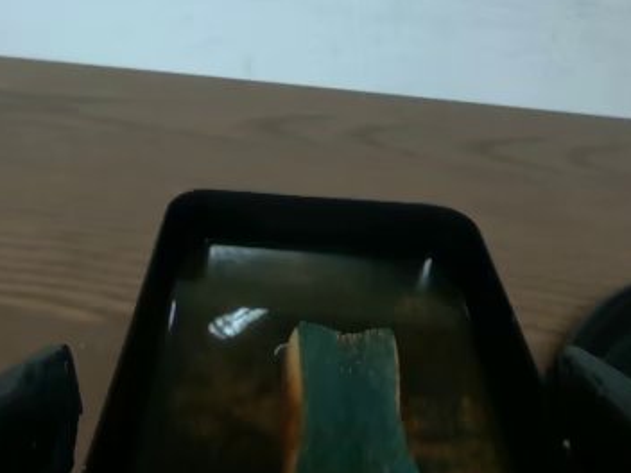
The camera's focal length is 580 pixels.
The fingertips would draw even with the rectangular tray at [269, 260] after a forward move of 0.233 m.
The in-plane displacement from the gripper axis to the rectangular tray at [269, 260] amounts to 0.027 m to the left and 0.139 m down.
